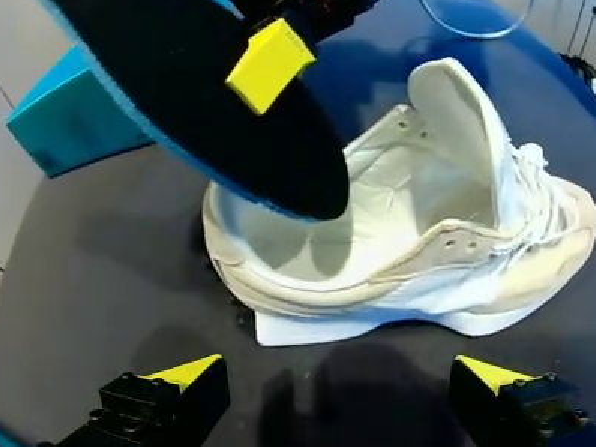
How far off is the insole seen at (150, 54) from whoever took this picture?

Depth: 84 millimeters.

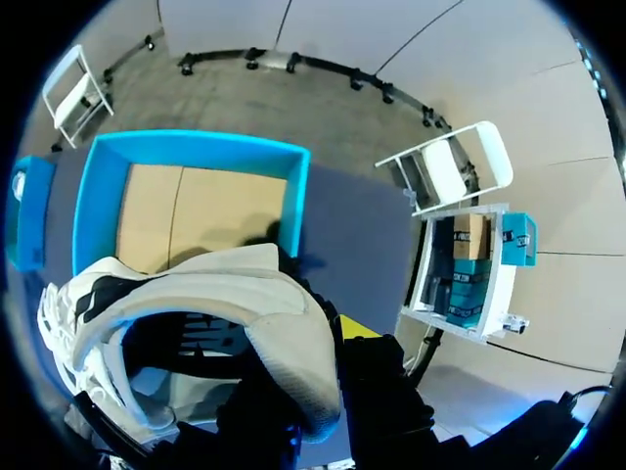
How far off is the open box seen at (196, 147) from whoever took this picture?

Depth: 237 millimeters.

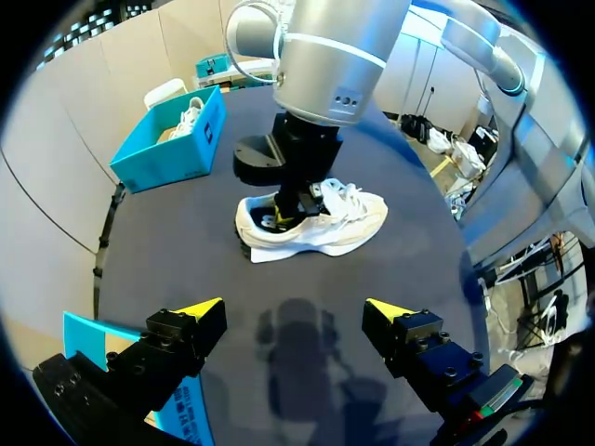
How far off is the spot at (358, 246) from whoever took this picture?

Depth: 374 millimeters.

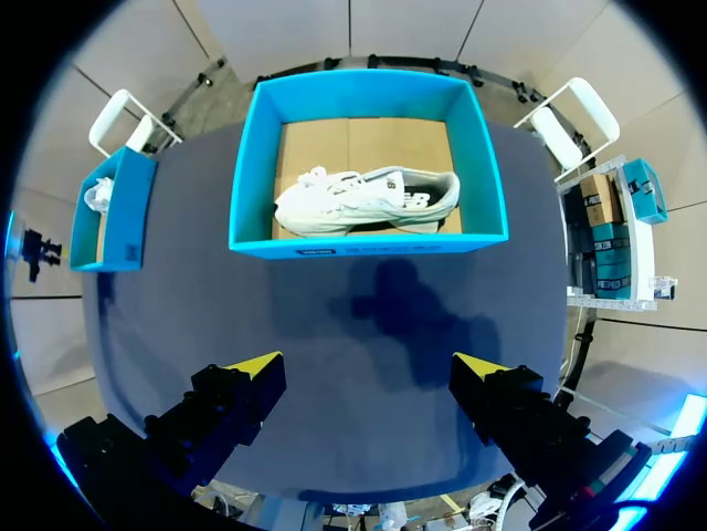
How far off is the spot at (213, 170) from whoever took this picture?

Depth: 401 millimeters.

